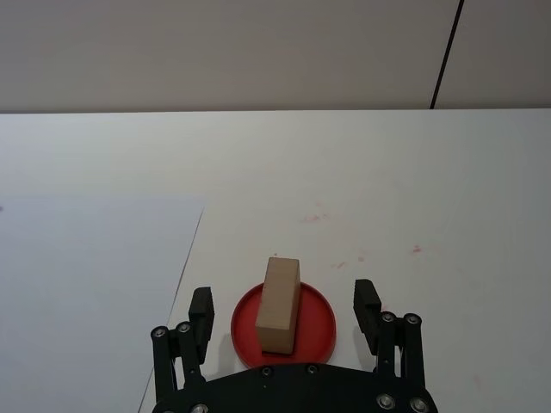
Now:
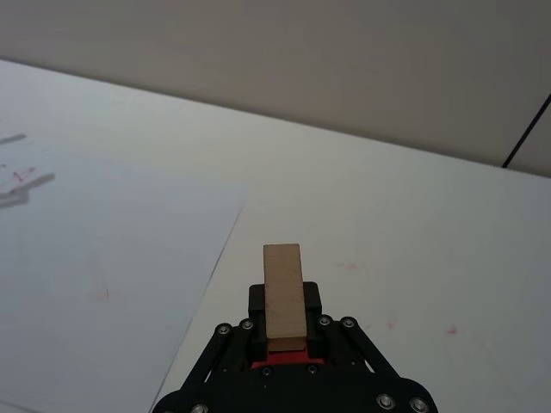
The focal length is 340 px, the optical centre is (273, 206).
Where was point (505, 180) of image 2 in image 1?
[435, 118]
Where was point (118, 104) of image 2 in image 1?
[56, 130]
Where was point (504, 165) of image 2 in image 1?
[431, 106]
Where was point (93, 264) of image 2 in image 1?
[65, 277]
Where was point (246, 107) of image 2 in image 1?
[185, 106]
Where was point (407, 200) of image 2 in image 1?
[354, 154]
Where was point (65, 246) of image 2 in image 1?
[31, 268]
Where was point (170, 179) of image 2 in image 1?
[125, 185]
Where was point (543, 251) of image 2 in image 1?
[479, 168]
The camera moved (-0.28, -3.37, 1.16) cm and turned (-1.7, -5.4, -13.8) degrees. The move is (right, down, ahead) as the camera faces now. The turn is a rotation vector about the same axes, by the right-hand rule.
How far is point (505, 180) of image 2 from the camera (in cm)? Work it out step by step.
Same point in image 1: (435, 118)
Lens distortion: small
Without the rotation = (435, 118) rotated by (1.7, 5.4, 13.8) degrees = (496, 150)
Parallax in y = 150 - 180 = -30 px
Pixels from centre = 150 - 206 = -56 px
Depth = (focal length * move down - pixels from centre * move ahead) / parallax = (340 * (-3.37) - (-56) * 1.16) / (-30) = (-1145.8 - (-64.96)) / (-30) = -1080.84 / (-30) = 36.0 cm
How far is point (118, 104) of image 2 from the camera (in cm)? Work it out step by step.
Same point in image 1: (56, 130)
Lens distortion: small
Without the rotation = (56, 130) rotated by (1.7, 5.4, 13.8) degrees = (121, 80)
Parallax in y = 80 - 104 = -24 px
Pixels from centre = 80 - 206 = -126 px
Depth = (focal length * move down - pixels from centre * move ahead) / parallax = (340 * (-3.37) - (-126) * 1.16) / (-24) = (-1145.8 - (-146.16)) / (-24) = -999.64 / (-24) = 41.7 cm
